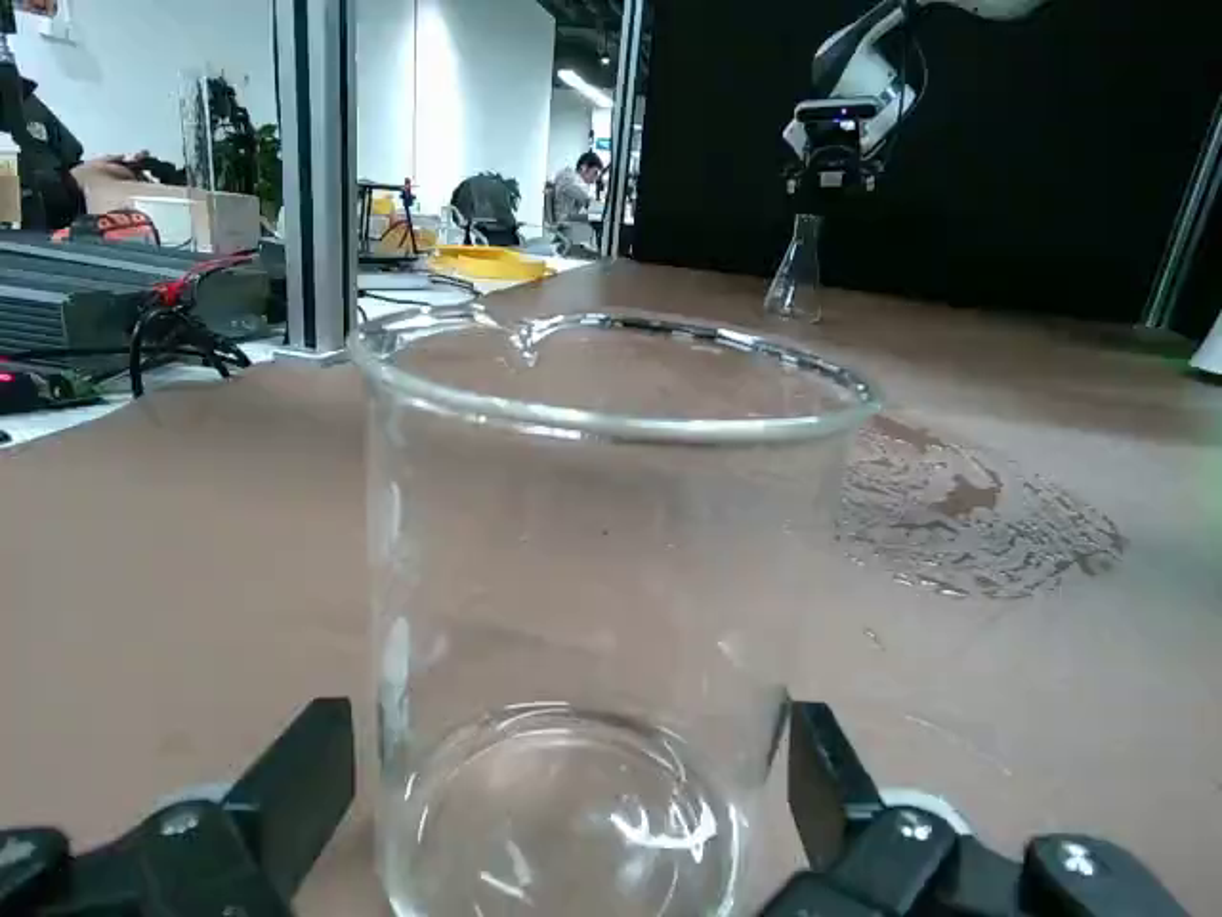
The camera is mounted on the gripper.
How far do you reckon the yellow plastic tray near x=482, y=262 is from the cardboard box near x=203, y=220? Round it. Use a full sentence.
Measured in 3D, the distance from the yellow plastic tray near x=482, y=262 to the cardboard box near x=203, y=220 is 41cm.
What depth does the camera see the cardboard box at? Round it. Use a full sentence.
The cardboard box lies at roughly 100cm from the camera.
